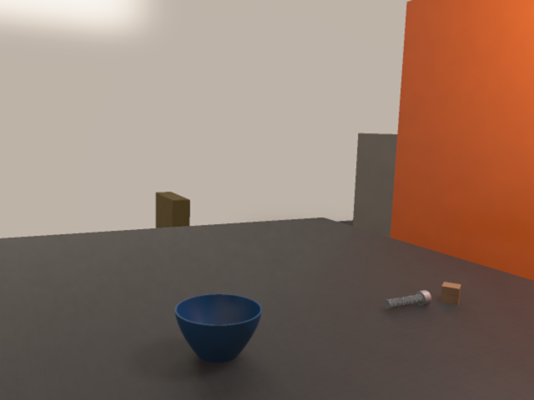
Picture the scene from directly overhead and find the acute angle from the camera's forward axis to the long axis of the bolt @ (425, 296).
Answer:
63 degrees
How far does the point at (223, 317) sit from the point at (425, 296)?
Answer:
26.7 centimeters
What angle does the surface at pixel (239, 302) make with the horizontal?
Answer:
77 degrees
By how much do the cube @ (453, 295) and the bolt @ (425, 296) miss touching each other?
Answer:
2.6 centimeters
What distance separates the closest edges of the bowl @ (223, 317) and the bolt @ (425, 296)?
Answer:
19.1 centimeters
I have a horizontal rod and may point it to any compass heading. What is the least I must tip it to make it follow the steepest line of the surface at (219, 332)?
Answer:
77 degrees
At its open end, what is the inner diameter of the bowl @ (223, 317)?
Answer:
7.9 centimeters
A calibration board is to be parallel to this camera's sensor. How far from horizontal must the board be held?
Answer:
82 degrees
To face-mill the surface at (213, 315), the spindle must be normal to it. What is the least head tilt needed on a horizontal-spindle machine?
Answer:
25 degrees
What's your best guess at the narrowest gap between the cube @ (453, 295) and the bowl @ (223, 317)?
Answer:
27.9 centimeters
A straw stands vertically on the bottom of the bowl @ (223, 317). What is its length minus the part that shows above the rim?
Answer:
3.8 centimeters
